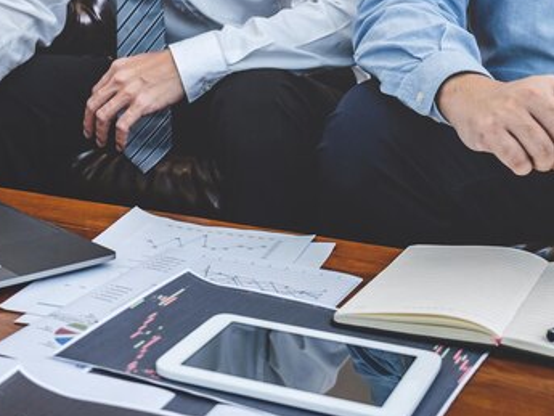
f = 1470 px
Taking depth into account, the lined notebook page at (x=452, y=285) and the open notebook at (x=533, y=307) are 7 centimetres apart.
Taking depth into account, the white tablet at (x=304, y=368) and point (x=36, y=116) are 81 centimetres apart.
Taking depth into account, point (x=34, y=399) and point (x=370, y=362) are 24 centimetres apart.
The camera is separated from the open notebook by 113 centimetres.
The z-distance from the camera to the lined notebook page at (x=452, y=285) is 116 centimetres.
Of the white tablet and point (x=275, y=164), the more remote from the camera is point (x=275, y=164).
